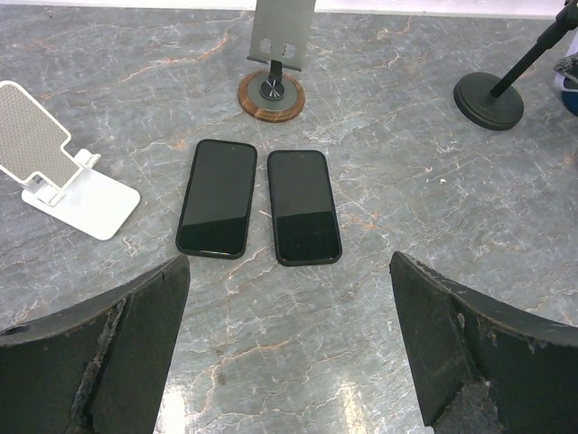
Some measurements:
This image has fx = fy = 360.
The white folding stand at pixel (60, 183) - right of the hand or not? no
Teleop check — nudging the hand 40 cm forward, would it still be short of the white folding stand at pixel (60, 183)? no
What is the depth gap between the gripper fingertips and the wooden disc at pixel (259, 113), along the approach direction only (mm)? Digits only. 330
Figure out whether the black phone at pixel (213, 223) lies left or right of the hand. left
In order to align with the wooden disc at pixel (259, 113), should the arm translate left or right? left
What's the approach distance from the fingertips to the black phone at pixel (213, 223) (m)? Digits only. 0.164
